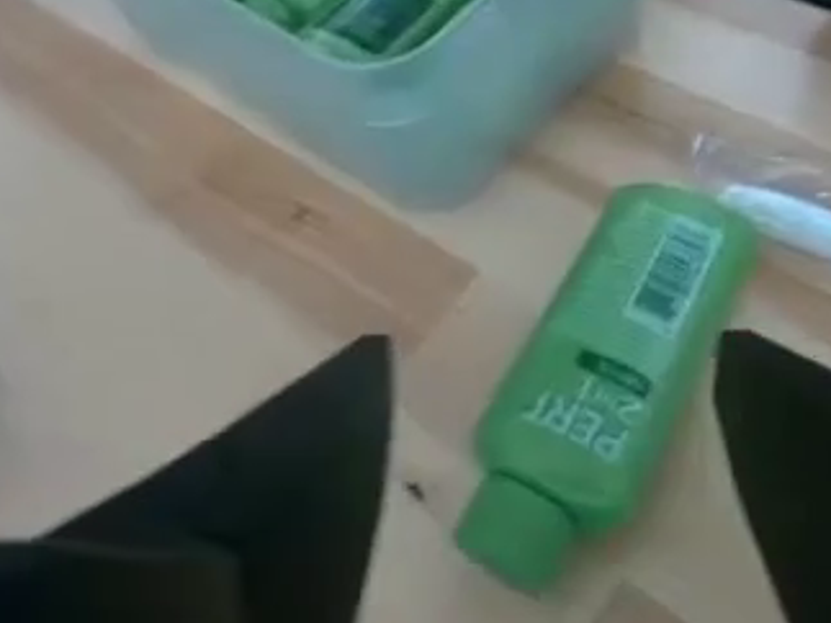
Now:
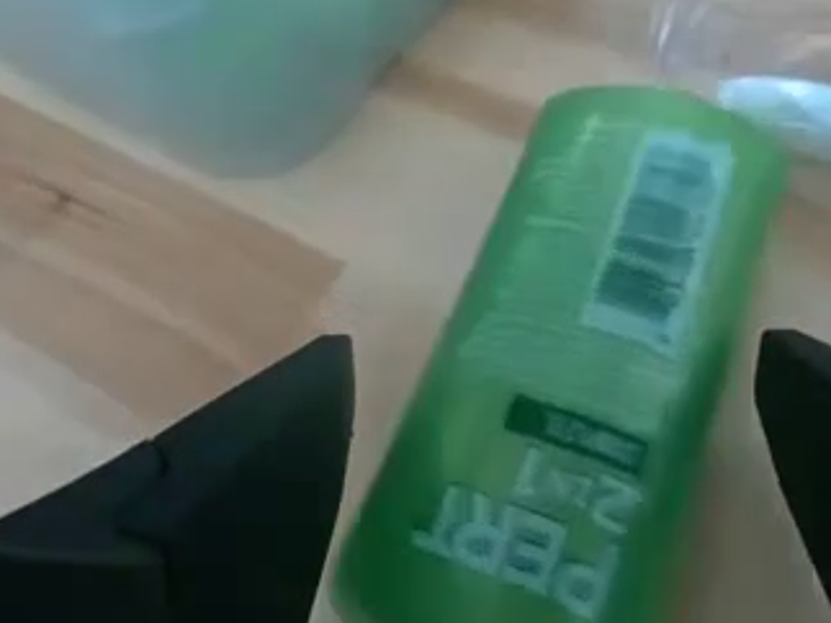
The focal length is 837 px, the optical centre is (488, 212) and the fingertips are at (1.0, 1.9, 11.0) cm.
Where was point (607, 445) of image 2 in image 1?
[630, 379]
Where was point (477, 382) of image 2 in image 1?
[561, 340]
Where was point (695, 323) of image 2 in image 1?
[686, 325]
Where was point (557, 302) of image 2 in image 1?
[611, 303]
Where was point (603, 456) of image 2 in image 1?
[627, 385]
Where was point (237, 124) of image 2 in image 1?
[425, 180]
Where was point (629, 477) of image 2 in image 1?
[639, 397]
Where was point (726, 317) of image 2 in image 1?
[705, 324]
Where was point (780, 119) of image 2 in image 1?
[756, 215]
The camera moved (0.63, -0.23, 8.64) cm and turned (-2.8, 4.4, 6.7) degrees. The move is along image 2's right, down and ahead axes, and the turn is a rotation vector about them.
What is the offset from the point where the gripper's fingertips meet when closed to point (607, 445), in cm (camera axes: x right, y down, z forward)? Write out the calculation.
Same point in image 1: (630, 379)
Lens distortion: small
Corrected for the turn = (630, 379) rotated by (2.8, -4.4, -6.7) degrees = (580, 322)
Shift in y = 322 - 445 = -123 px
Pixels from centre = 322 - 212 = 110 px
Depth = (focal length × move down - pixels from centre × move ahead) / shift = (837 × (-0.23) - 110 × 8.64) / (-123) = (-192.51 - 950.4) / (-123) = -1142.91 / (-123) = 9.3 cm
Right of the camera = (x - centre x) × depth / focal length = (607 - 488) × 9.3 / 837 = 1.3 cm
Down from the camera = (y - centre y) × depth / focal length = (445 - 212) × 9.3 / 837 = 2.6 cm
Offset = (right, down, depth) - fingertips = (1.3, 2.6, 9.3) - (1.0, 1.9, 11.0) = (0.3, 0.7, -1.7) cm
Is that point where the fingertips would close? yes
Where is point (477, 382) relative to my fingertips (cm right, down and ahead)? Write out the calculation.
Same point in image 1: (561, 340)
Lens distortion: small
Corrected for the turn = (561, 340) rotated by (2.8, -4.4, -6.7) degrees = (508, 292)
Shift in y = 292 - 382 = -90 px
Pixels from centre = 292 - 212 = 80 px
Depth = (focal length × move down - pixels from centre × move ahead) / shift = (837 × (-0.23) - 80 × 8.64) / (-90) = (-192.51 - 691.2) / (-90) = -883.71 / (-90) = 9.8 cm
Right of the camera = (x - centre x) × depth / focal length = (477 - 488) × 9.8 / 837 = -0.1 cm
Down from the camera = (y - centre y) × depth / focal length = (382 - 212) × 9.8 / 837 = 2.0 cm
Offset = (right, down, depth) - fingertips = (-0.1, 2.0, 9.8) - (1.0, 1.9, 11.0) = (-1.1, 0.1, -1.2) cm
Is that point where the fingertips would close? yes
